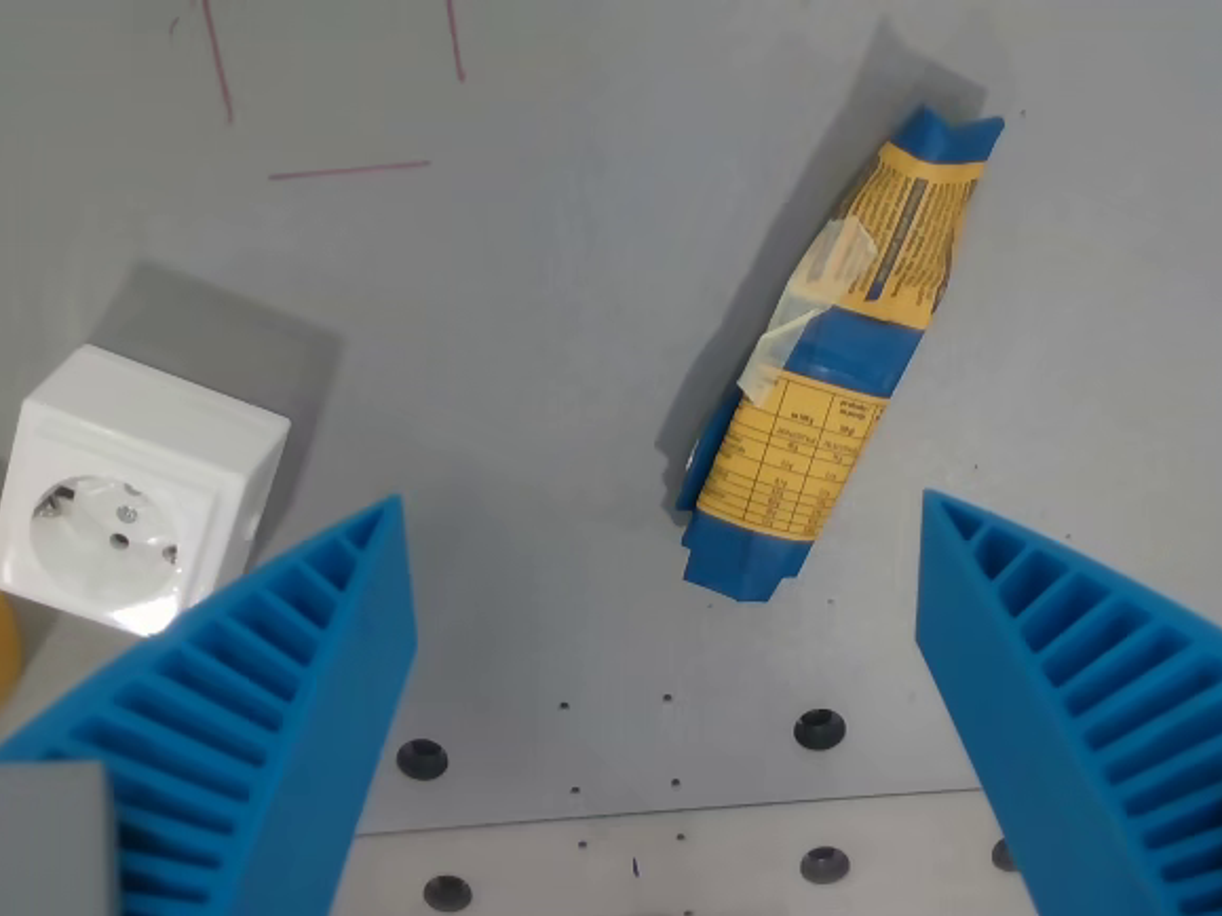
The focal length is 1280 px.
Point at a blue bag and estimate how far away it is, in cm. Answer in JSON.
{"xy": [841, 355], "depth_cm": 36.2}
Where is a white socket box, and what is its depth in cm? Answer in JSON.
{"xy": [129, 490], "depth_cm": 36.6}
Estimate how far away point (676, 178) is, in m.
0.364
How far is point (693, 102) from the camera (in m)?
0.355
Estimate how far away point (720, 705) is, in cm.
44.3
